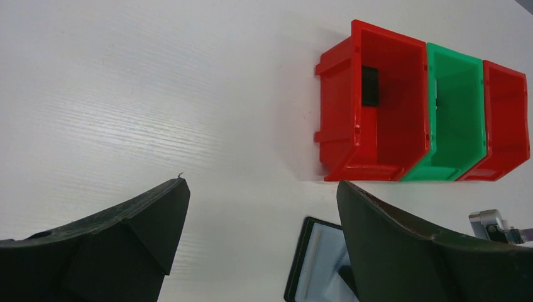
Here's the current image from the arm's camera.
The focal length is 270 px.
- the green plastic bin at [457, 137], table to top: 8.0 centimeters
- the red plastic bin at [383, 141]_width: 13.2 centimeters
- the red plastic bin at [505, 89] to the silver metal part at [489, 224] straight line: 33.3 centimeters
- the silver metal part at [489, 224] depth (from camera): 25.0 centimeters
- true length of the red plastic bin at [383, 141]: 18.5 centimeters
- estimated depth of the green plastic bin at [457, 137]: 41.5 centimeters
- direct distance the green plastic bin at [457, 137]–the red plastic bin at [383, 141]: 12.6 centimeters
